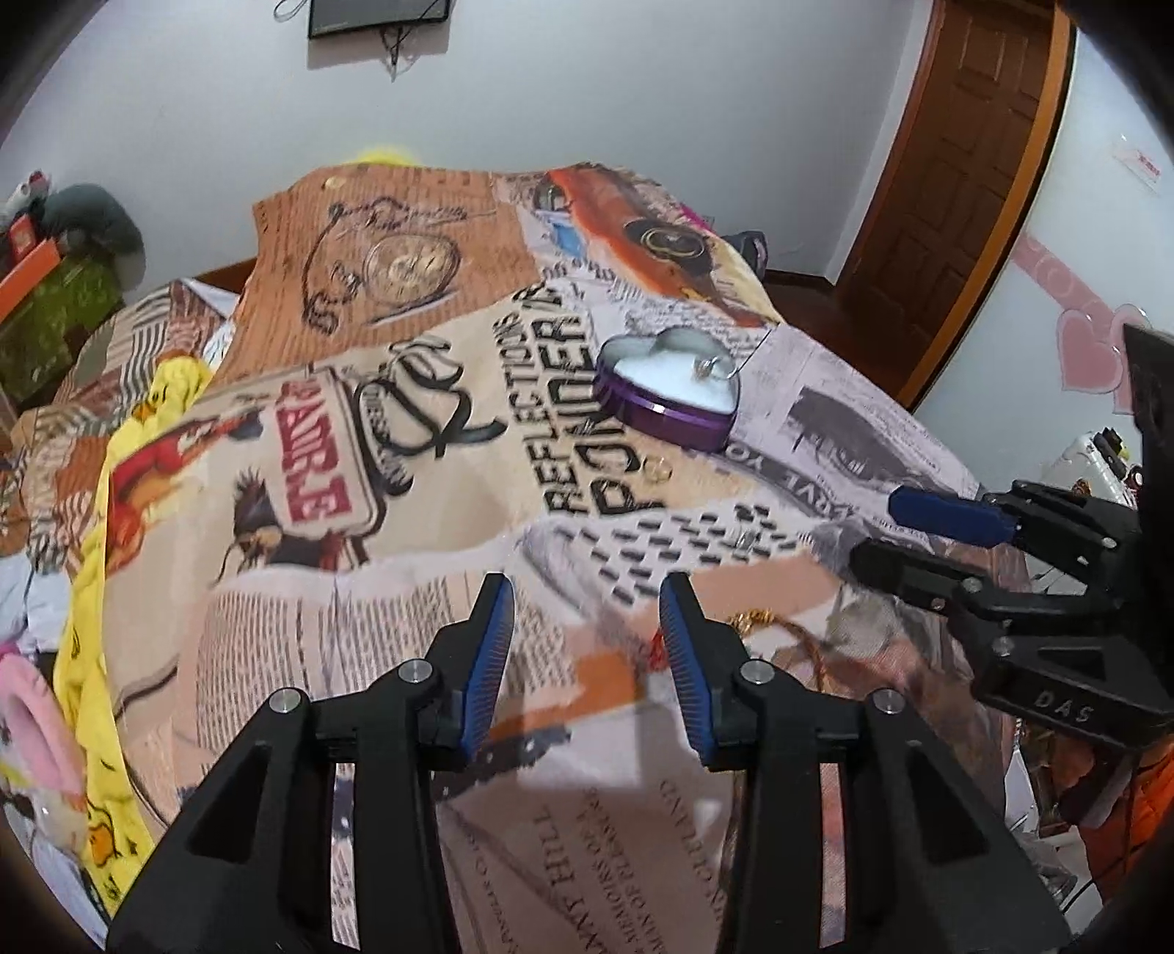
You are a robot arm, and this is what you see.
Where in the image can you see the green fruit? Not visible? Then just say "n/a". n/a
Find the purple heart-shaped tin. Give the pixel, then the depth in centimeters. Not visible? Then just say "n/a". column 672, row 388, 28.5 cm
